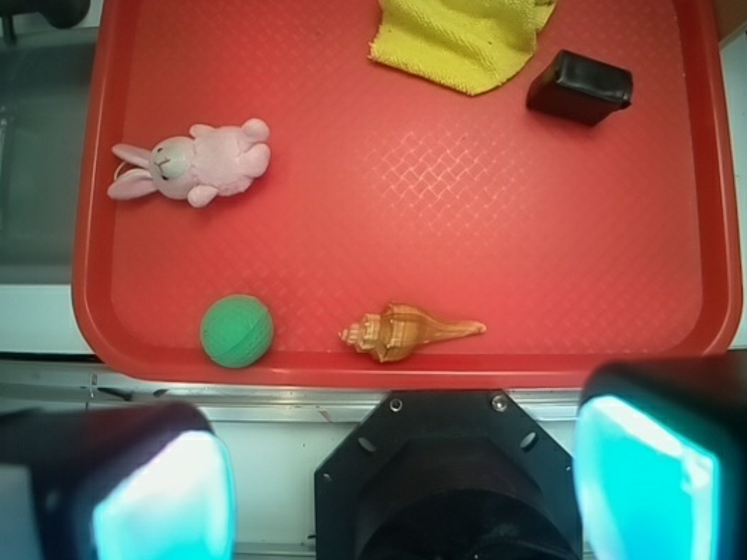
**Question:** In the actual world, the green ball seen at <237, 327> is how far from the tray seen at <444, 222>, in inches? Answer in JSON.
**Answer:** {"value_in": 5.3}

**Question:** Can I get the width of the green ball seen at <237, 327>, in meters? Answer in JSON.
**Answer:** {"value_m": 0.039}

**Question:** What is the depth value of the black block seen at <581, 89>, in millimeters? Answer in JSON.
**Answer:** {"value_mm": 265}

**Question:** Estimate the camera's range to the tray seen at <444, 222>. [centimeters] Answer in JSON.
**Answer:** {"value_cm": 29.0}

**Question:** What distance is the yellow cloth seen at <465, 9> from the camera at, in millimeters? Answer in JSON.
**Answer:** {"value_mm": 292}

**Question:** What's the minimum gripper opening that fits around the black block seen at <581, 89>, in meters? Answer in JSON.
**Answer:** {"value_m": 0.056}

